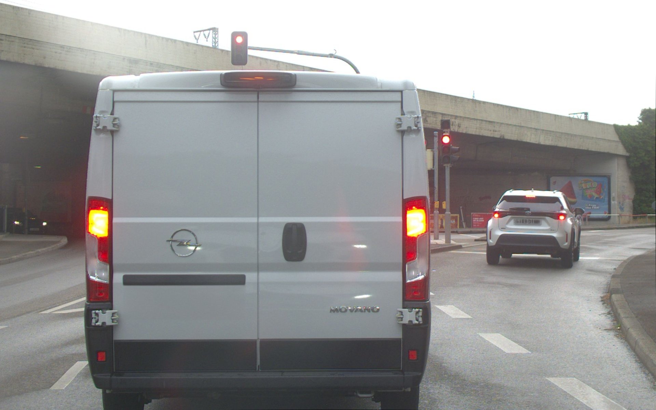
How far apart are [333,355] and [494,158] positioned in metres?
58.0

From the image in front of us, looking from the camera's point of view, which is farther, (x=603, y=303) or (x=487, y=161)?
(x=487, y=161)

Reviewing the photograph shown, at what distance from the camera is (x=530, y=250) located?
24024 mm

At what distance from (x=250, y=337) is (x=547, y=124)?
2279 inches

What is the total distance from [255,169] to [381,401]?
59.8 inches

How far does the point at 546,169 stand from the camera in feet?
236

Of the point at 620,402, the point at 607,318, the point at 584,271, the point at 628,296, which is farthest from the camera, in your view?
the point at 584,271

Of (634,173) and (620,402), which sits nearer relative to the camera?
(620,402)

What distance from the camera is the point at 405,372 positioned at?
675cm

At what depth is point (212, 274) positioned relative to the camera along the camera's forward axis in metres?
6.74

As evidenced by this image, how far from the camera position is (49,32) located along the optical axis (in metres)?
37.3

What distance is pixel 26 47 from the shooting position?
3666cm

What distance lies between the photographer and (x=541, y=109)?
6277 centimetres

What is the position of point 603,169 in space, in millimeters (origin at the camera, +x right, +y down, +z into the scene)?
(17042, -1893, 71867)

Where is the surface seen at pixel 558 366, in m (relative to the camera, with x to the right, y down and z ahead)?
(2.12, 1.49, 10.64)

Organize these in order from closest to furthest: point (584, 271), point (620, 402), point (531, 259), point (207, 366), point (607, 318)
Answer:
point (207, 366), point (620, 402), point (607, 318), point (584, 271), point (531, 259)

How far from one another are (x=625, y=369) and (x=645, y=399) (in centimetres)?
146

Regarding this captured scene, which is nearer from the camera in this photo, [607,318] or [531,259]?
[607,318]

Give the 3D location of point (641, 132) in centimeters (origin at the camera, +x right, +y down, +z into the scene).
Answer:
(1947, -422, 7229)

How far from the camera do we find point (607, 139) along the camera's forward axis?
225ft

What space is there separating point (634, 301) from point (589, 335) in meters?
2.75

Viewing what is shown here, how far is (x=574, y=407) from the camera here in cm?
848

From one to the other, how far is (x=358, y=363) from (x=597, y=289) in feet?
40.1
